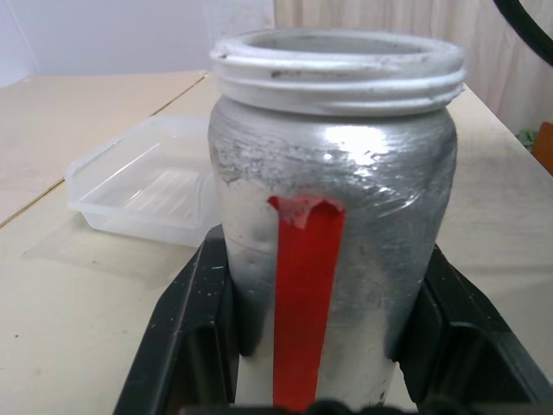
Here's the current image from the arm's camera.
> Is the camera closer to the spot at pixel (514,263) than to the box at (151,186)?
yes
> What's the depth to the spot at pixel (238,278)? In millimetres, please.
67 millimetres
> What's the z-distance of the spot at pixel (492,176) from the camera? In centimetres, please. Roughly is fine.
27 centimetres
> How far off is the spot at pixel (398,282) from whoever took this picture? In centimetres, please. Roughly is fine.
6 centimetres
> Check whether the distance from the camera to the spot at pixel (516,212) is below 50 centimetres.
yes
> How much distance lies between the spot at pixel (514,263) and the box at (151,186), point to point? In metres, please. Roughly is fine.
0.25 metres
